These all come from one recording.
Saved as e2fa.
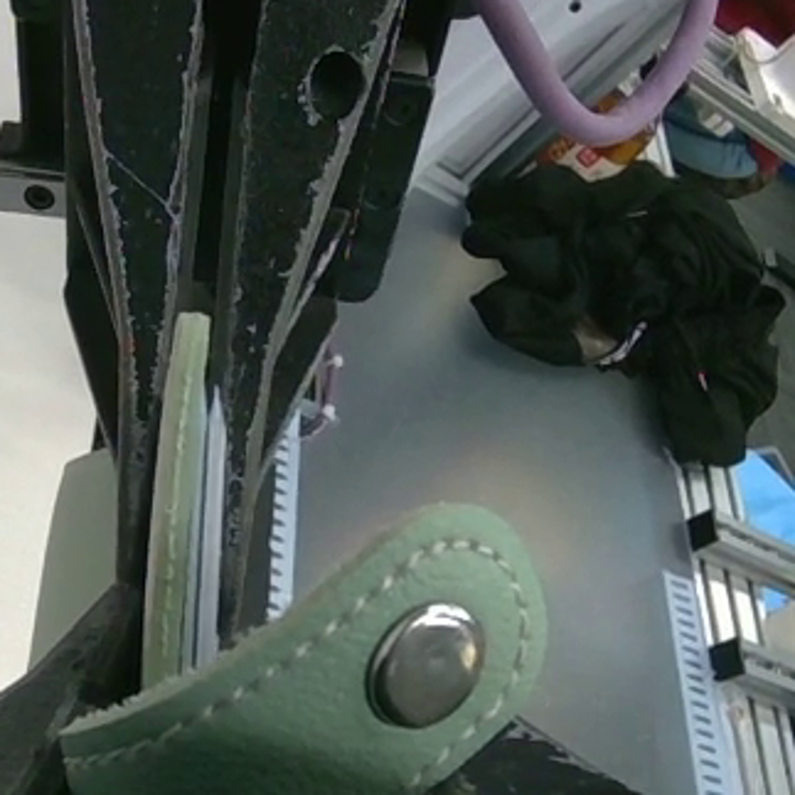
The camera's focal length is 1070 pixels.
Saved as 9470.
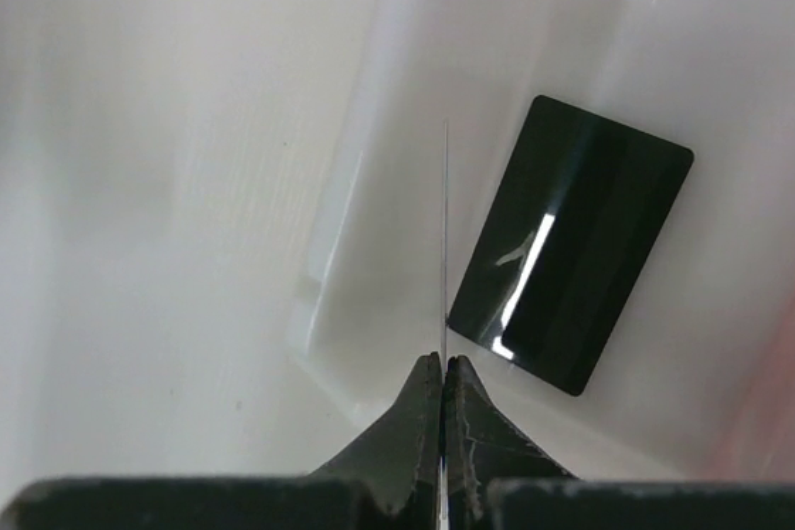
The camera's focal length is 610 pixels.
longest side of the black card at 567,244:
86 millimetres
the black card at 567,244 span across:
54 millimetres
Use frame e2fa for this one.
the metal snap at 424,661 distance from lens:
86 millimetres
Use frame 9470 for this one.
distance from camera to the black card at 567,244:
201 millimetres
